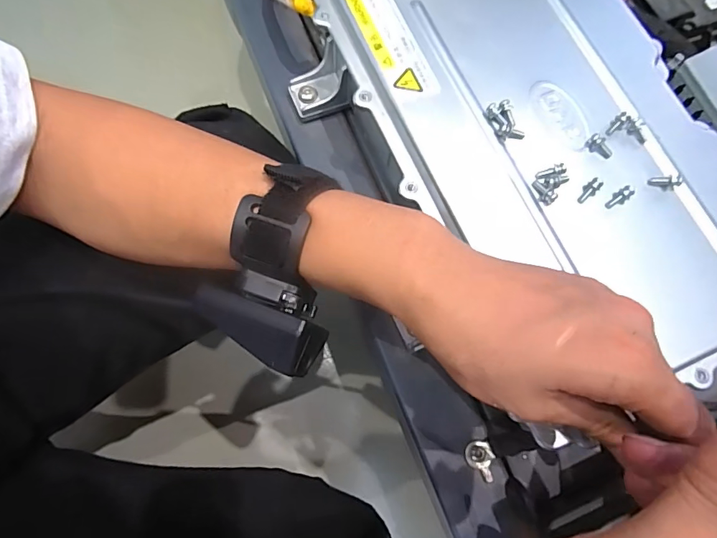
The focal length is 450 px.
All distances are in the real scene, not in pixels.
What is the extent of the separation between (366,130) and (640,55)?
19.2cm

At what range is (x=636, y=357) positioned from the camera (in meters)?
0.161

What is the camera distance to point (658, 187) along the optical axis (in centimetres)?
27.1

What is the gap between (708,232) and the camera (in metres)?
0.267

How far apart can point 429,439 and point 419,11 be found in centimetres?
28.7

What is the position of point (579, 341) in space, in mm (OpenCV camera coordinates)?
(81, 27, 166)

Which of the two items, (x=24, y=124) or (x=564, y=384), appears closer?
(x=564, y=384)

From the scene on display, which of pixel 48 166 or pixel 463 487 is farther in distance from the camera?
pixel 463 487

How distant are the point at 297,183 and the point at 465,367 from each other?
111mm

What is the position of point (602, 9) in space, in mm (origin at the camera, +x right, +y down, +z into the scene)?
(167, -177, 308)

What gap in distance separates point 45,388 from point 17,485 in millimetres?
68

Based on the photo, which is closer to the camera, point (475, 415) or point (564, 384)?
point (564, 384)

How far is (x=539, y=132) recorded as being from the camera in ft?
0.918

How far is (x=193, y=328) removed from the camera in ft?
1.038

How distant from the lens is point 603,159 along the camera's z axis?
0.902 feet

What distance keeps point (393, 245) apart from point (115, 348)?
0.246 metres

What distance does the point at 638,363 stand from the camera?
16.1 centimetres

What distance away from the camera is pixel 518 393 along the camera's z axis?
18.3 cm

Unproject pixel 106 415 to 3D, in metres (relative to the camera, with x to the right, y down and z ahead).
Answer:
(-0.333, 0.194, 0.596)

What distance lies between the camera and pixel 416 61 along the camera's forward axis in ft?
0.944

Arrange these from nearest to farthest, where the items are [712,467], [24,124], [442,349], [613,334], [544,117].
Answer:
[712,467]
[613,334]
[442,349]
[24,124]
[544,117]

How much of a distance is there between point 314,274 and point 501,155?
0.144 metres

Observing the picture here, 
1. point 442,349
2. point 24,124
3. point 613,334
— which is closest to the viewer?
point 613,334
